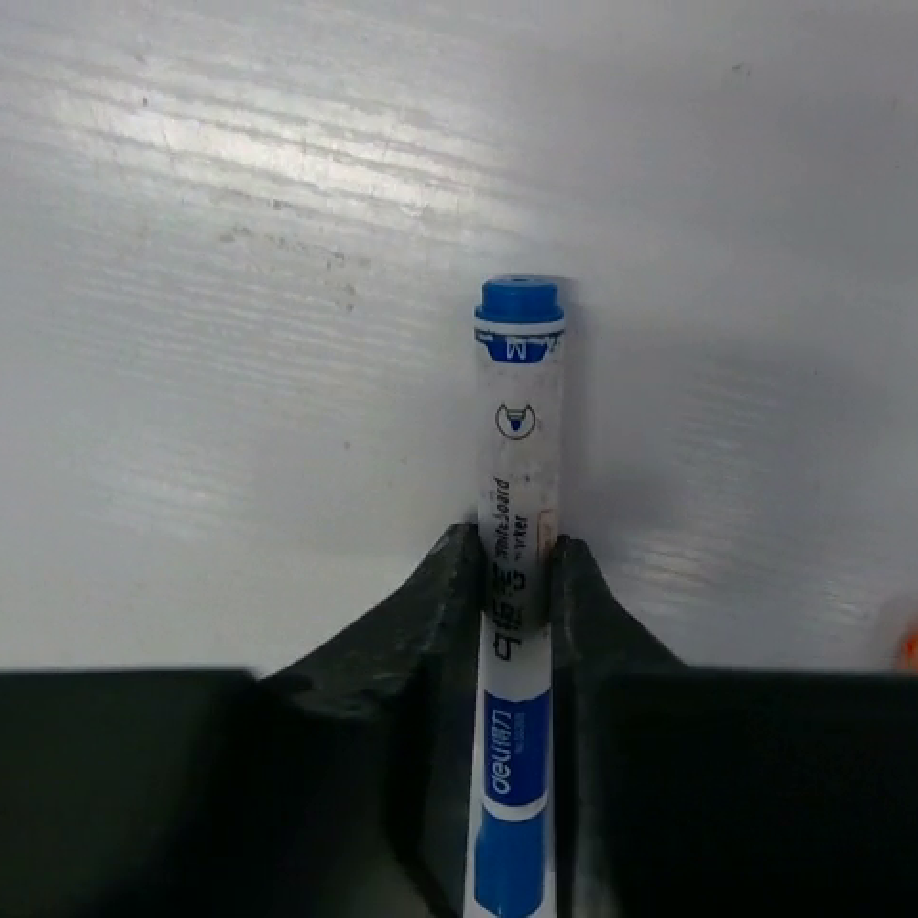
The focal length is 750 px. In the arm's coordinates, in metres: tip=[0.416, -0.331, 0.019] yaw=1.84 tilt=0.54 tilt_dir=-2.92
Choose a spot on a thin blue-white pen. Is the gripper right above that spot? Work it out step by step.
Thin blue-white pen: pixel (517, 438)
Going straight down, the gripper lands at: (518, 549)
Offset right in the picture ≈ 0.000 m
Offset up in the picture ≈ 0.028 m
Picture right, in the arm's axes = (cos(yaw), sin(yaw)) = (cos(1.84), sin(1.84)) = (-0.266, 0.964)
Picture up, in the arm's axes = (-sin(yaw), cos(yaw)) = (-0.964, -0.266)
Move = offset right × picture right + offset up × picture up = 0.000 × (-0.266, 0.964) + 0.028 × (-0.964, -0.266) = (-0.027, -0.007) m
Target = tip + move = (0.416, -0.331) + (-0.027, -0.007) = (0.389, -0.338) m
Distance to move = √((-0.027)² + (-0.007)²) = 0.028 m
Lined up (within 0.02 m)? 0.028 ≥ 0.02, so no
